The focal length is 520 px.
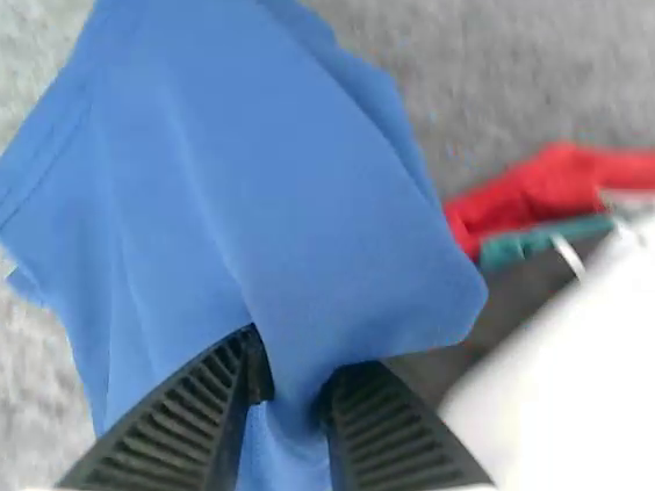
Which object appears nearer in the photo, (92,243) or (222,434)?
(222,434)

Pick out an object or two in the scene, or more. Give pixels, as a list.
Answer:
- blue shirt (236, 183)

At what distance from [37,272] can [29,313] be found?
0.101 feet

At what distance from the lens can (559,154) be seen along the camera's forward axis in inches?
8.44

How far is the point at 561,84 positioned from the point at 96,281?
209mm

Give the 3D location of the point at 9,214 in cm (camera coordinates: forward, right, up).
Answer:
(20.6, -12.4, 1.2)

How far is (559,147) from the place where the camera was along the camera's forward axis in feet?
0.71

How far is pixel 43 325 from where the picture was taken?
0.23m

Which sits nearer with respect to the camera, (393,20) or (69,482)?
(69,482)

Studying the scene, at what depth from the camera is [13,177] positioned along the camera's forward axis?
0.20m

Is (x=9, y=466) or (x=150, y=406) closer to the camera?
(x=150, y=406)

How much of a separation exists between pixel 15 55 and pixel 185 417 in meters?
0.20

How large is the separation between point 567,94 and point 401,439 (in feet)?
0.63

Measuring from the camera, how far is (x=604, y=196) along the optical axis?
0.656ft

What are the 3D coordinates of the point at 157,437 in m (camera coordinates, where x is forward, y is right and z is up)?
(0.087, -0.028, -0.032)

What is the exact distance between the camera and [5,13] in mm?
218

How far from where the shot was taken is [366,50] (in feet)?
0.73

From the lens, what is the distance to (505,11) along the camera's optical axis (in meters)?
0.23
